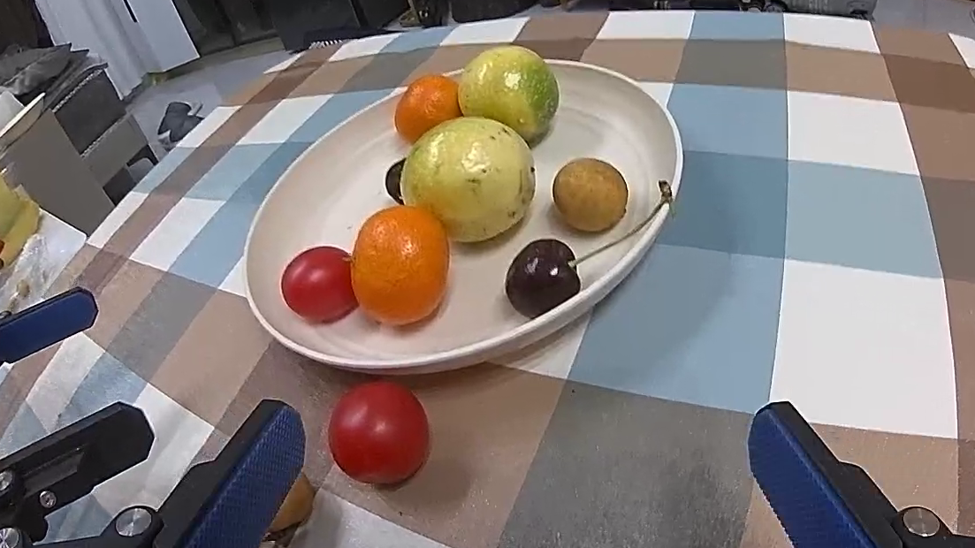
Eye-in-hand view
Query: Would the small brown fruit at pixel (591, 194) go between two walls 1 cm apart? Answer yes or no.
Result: no
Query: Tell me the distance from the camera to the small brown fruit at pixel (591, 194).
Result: 19.6 cm
